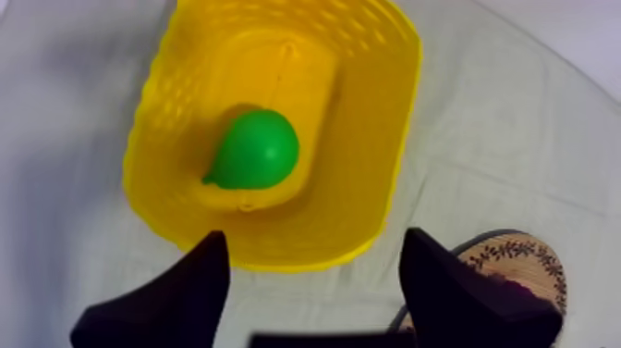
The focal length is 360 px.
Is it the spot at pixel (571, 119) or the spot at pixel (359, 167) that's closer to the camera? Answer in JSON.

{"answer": "spot at pixel (359, 167)"}

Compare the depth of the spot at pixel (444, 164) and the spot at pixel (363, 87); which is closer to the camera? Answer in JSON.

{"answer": "spot at pixel (363, 87)"}

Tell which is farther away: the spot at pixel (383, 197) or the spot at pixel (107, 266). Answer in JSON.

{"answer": "spot at pixel (107, 266)"}

